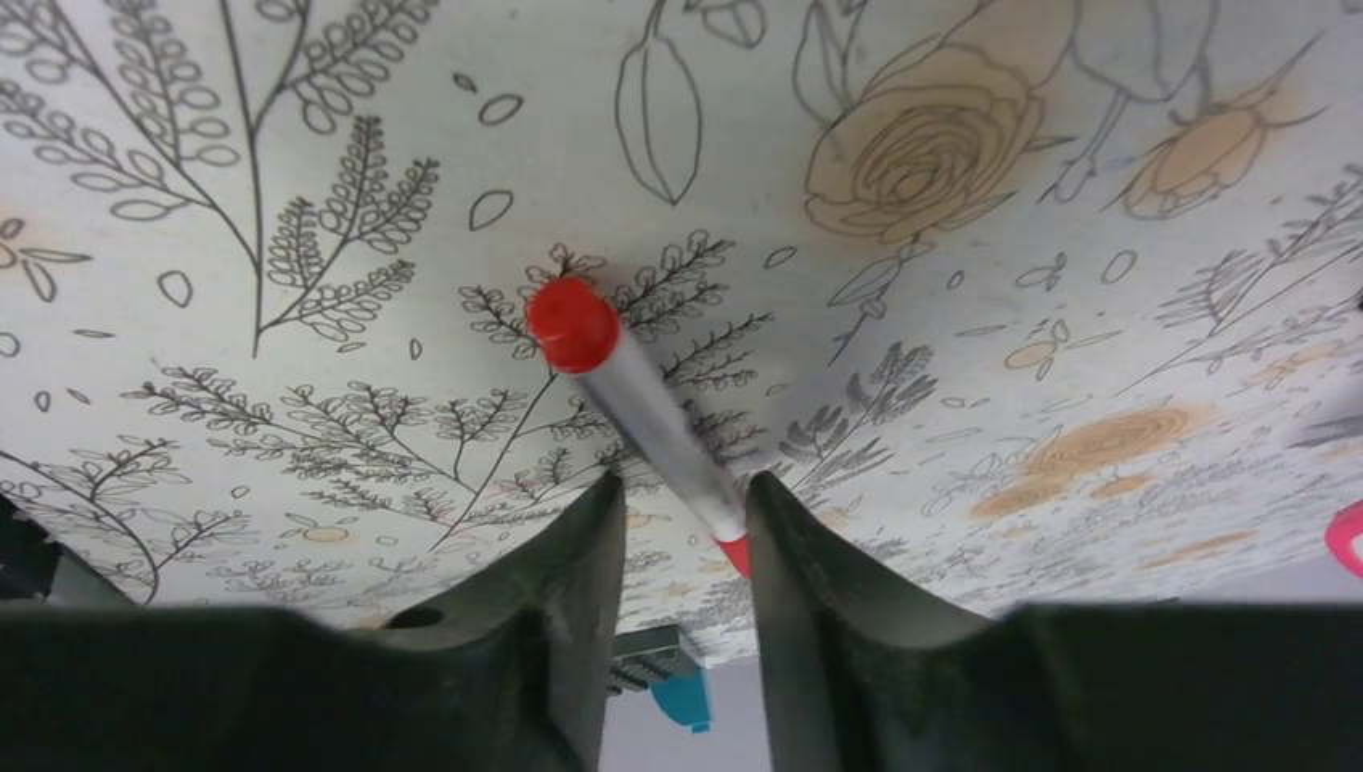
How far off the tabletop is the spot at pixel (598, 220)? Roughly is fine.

0 centimetres

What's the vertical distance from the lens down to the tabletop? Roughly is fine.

6 centimetres

